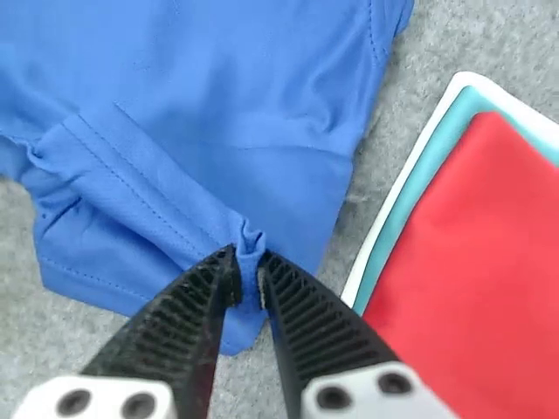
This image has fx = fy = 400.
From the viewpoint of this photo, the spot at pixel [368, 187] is 20.7 cm away.
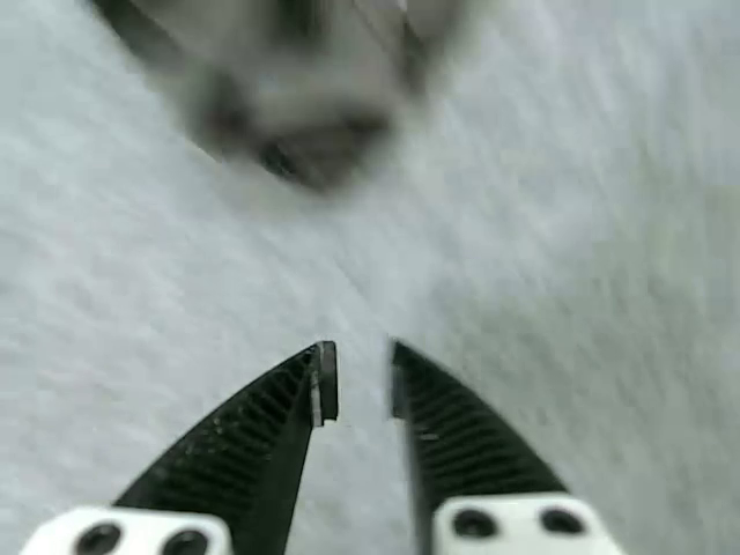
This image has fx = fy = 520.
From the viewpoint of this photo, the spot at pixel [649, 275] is 17.8 cm away.
